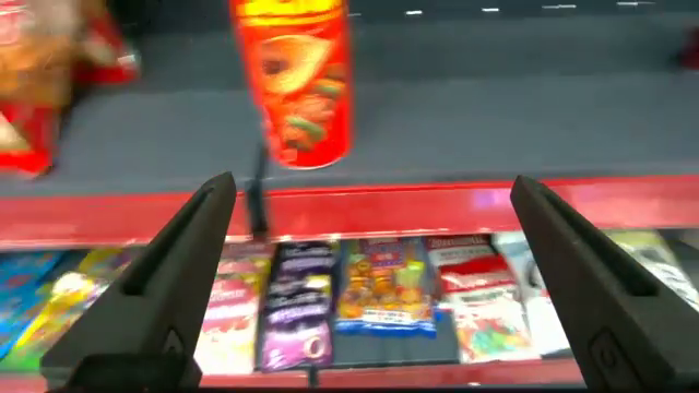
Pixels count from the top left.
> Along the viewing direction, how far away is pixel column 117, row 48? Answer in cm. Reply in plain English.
It's roughly 35.2cm from the lens.
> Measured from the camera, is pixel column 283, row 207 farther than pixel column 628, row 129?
nope
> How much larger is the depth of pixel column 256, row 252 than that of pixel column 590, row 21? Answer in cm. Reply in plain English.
Roughly 21.0cm farther from the camera.
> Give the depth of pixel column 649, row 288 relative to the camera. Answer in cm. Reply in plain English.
Roughly 8.0cm from the viewpoint.
